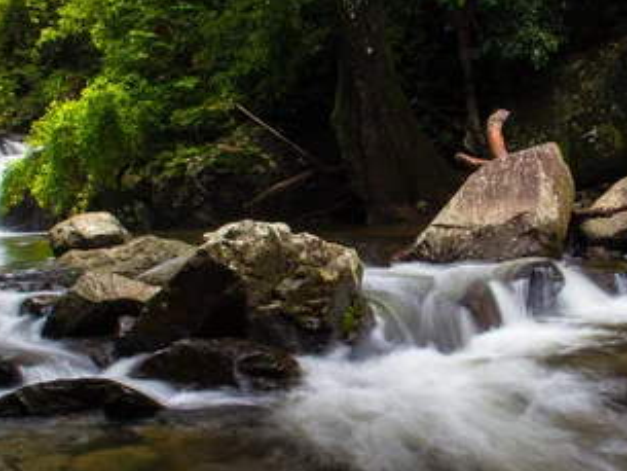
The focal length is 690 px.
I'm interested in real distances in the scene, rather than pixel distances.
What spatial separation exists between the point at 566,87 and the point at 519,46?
1415 mm

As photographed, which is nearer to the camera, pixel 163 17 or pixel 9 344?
pixel 9 344

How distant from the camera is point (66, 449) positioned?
381cm

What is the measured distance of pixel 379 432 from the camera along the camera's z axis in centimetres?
420

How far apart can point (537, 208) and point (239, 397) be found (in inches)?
192

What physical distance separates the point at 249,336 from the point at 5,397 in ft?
6.01

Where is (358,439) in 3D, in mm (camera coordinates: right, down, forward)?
(273, 1222, 4064)

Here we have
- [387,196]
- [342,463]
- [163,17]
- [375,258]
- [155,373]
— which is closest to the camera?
[342,463]

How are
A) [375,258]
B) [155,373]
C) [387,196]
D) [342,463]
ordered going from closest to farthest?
[342,463] → [155,373] → [375,258] → [387,196]

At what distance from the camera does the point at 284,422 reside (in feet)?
14.1

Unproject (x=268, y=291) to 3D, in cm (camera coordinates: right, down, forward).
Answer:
(-36, 45, 551)

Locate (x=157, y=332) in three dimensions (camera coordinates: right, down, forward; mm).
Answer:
(-1251, 781, 5550)

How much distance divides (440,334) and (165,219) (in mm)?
8530

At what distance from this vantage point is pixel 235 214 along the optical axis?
1317 centimetres

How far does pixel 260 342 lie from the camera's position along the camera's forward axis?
545 centimetres

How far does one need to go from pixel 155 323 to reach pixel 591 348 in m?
3.59

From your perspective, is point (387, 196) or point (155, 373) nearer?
point (155, 373)

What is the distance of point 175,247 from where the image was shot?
860cm

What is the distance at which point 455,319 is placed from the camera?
21.0ft

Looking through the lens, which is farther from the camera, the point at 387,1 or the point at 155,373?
the point at 387,1

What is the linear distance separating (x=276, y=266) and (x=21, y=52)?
21191mm

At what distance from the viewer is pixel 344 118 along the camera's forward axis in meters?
11.2

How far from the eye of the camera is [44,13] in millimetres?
22144
